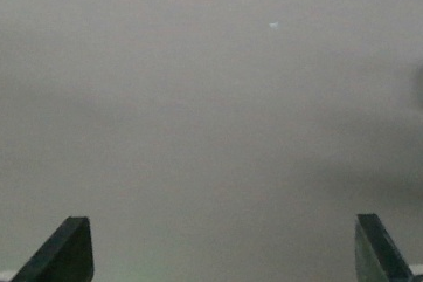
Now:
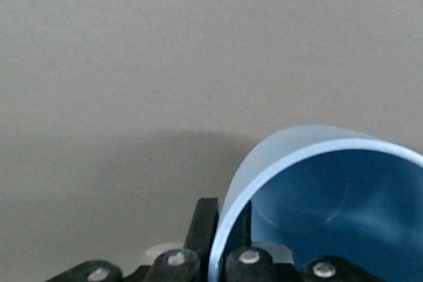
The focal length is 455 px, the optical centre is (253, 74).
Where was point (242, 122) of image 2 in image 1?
out of view
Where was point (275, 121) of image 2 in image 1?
out of view
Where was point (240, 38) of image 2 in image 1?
out of view
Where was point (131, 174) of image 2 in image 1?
[357, 25]
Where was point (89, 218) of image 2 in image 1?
[330, 47]
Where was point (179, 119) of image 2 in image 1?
out of view
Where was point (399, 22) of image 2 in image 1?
out of view
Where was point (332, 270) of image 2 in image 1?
on the gripper
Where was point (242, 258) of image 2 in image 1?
on the gripper
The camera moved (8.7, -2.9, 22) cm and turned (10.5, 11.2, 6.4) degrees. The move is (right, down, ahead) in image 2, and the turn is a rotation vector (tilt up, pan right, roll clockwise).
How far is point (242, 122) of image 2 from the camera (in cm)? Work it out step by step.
Match in image 1: out of view, so can't triangulate
Depth ≈ 27.5 cm
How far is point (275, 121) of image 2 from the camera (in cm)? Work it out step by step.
Match in image 1: out of view, so can't triangulate
Depth ≈ 27.6 cm
